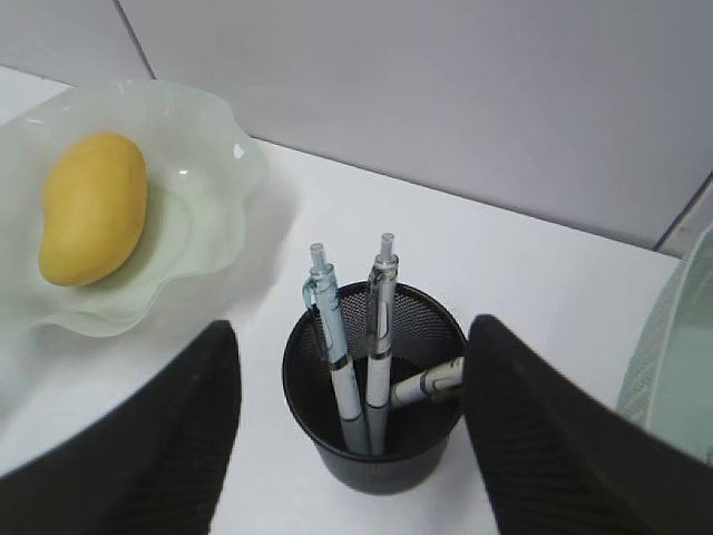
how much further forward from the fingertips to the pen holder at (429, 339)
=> Approximately 12.3 cm
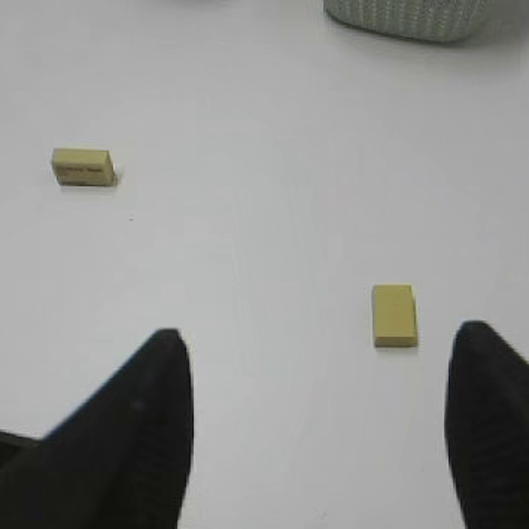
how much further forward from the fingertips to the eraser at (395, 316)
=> Approximately 22.1 cm
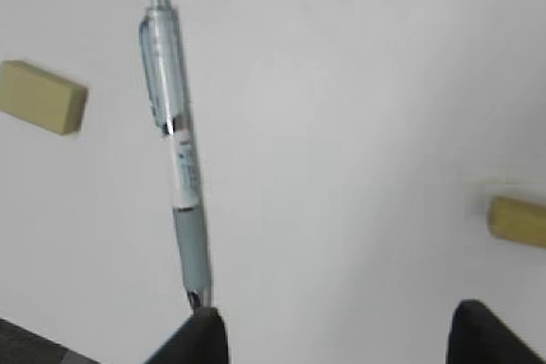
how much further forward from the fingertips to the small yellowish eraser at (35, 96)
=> Approximately 15.4 cm
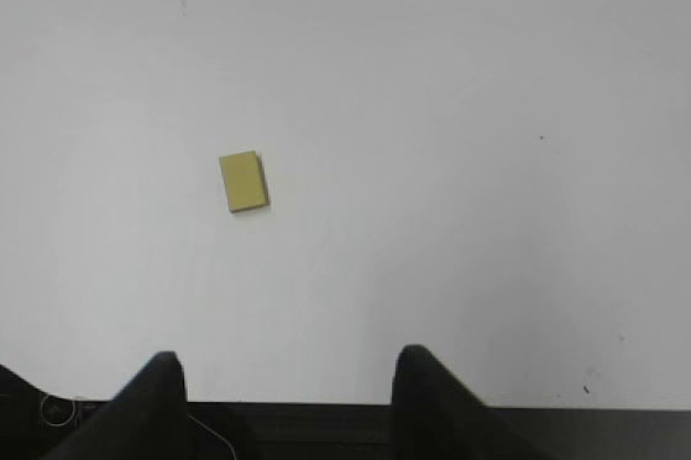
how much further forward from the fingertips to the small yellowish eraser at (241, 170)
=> Approximately 23.1 cm
